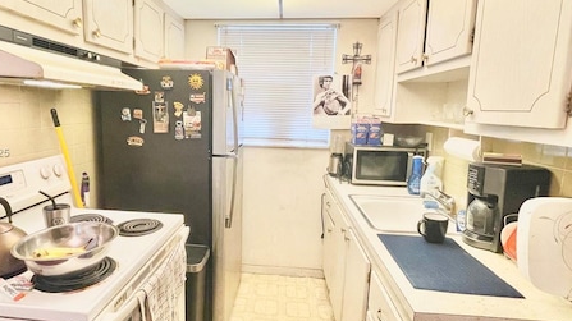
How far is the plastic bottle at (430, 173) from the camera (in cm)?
213.1
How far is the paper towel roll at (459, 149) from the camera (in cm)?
160.1
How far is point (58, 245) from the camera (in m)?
1.11
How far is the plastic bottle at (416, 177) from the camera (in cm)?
229.5
